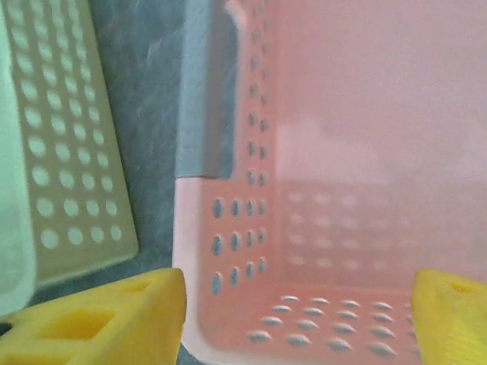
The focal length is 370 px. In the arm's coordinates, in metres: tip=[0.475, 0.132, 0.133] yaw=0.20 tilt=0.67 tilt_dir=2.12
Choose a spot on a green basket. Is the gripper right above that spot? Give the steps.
Green basket: at (48, 159)
Where the gripper would land: (353, 245)
Gap right in the picture: about -0.138 m
Gap up in the picture: about 0.043 m
Picture right, in the arm's axes = (cos(yaw), sin(yaw)) = (cos(0.20), sin(0.20)) = (0.980, 0.199)
Picture up, in the arm's axes = (-sin(yaw), cos(yaw)) = (-0.199, 0.980)
Move = gap right * picture right + gap up * picture up = -0.138 * (0.980, 0.199) + 0.043 * (-0.199, 0.980) = (-0.144, 0.015) m
New position = tip + move = (0.475, 0.132) + (-0.144, 0.015) = (0.331, 0.147) m
Distance to move = sqrt((-0.144)^2 + 0.015^2) = 0.145 m
Lined up (within 0.02 m)? 0.145 >= 0.02, so no
